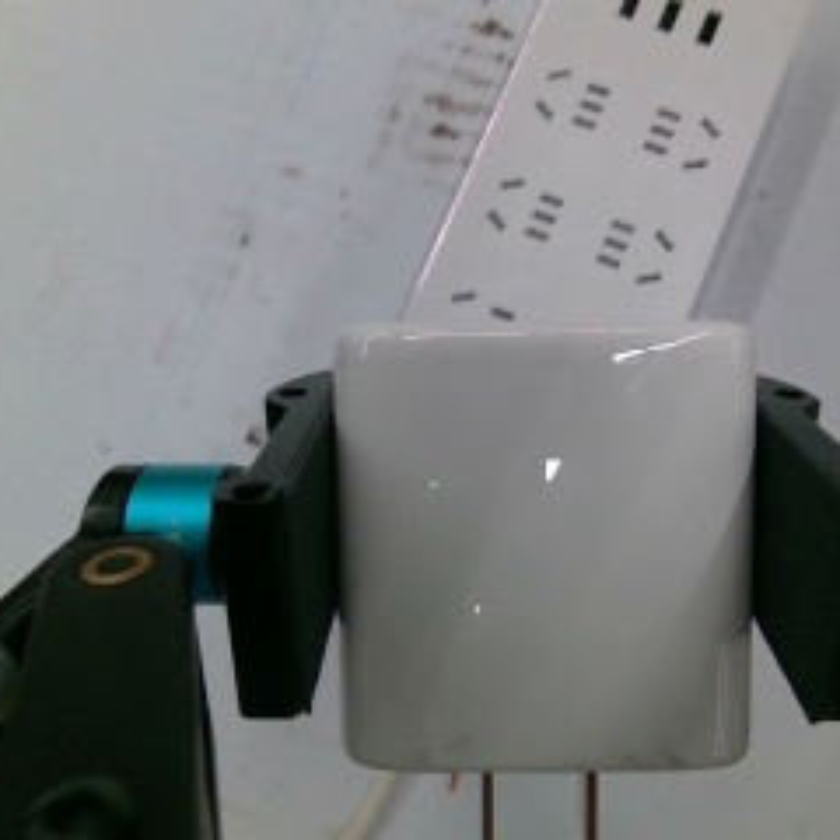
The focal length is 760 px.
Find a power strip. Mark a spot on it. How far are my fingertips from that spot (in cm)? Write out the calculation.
Where the fingertips would meet: pixel (530, 470), depth: about 11.4 cm
Power strip: pixel (593, 211), depth: about 25.1 cm
Ahead = object depth - fingertip depth = 25.1 - 11.4 = 13.7 cm
Right of the fingertips: about 3.2 cm
Down from the fingertips: about -7.6 cm
Total distance = sqrt(ahead^2 + right^2 + down^2) = sqrt(13.7^2 + 3.2^2 + (-7.6)^2) = 16.0 cm
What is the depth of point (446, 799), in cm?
25.9
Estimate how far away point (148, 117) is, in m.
0.30
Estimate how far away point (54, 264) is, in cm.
29.5
